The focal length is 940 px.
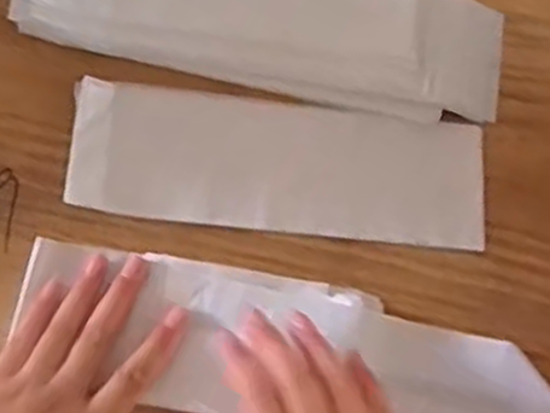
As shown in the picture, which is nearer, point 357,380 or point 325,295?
point 357,380

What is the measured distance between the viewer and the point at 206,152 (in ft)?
1.87

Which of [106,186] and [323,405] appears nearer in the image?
[323,405]

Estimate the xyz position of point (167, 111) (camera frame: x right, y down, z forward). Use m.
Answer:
(-0.066, -0.058, 0.573)

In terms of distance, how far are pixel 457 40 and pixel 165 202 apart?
21.2 cm

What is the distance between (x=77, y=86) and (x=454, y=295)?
25.2cm

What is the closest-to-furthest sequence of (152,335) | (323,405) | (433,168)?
(323,405)
(152,335)
(433,168)

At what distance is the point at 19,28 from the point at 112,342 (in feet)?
0.65

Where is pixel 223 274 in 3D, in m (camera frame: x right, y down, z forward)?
(-0.030, 0.039, 0.545)

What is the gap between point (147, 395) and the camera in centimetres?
51.8

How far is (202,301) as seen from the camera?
54.0 centimetres

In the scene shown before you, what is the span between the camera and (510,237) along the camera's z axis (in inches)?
22.86

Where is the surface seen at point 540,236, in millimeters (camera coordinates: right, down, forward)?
(158, 17, 582)

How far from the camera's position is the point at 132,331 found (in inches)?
21.06

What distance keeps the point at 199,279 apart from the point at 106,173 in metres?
0.08

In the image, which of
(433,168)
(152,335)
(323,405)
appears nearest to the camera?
(323,405)

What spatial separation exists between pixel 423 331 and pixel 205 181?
15.2 centimetres

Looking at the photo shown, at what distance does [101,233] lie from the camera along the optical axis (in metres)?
0.54

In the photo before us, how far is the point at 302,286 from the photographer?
0.55 metres

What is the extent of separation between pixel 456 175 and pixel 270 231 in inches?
4.71

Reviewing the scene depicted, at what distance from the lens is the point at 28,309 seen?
1.733ft

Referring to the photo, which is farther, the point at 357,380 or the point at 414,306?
the point at 414,306

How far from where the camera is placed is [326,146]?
578mm
